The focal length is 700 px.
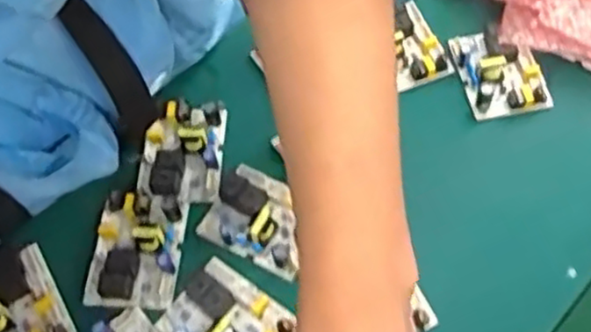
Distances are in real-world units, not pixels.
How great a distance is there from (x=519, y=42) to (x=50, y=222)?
15.21 inches

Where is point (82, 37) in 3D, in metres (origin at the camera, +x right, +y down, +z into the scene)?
(-0.118, -0.072, 0.390)

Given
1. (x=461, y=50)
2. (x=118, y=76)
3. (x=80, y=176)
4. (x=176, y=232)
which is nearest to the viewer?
(x=118, y=76)

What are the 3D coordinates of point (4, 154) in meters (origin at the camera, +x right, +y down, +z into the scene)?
(-0.171, -0.007, 0.415)

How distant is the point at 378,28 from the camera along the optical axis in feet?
0.967

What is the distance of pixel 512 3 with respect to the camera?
56.4 cm

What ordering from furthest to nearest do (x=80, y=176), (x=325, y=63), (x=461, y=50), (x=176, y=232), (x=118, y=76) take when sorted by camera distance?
(x=461, y=50), (x=176, y=232), (x=80, y=176), (x=118, y=76), (x=325, y=63)

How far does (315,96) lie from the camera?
11.23 inches

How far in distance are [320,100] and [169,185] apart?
10.29 inches

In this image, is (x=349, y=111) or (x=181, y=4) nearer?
(x=349, y=111)

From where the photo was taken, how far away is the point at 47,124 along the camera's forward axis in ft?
1.401

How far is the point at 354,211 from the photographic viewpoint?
281 millimetres

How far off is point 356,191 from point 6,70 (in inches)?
8.30

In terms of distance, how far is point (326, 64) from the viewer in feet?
0.933

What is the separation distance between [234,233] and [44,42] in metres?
0.190

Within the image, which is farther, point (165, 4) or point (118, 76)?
point (165, 4)

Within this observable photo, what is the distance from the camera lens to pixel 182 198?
52.1 centimetres

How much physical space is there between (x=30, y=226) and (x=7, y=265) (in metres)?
0.032

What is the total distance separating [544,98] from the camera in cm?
53.7

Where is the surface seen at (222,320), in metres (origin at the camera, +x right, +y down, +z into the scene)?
(-0.048, 0.101, 0.461)

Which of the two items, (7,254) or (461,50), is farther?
(461,50)

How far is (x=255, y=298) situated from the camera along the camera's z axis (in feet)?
1.560

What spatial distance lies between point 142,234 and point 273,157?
0.118m
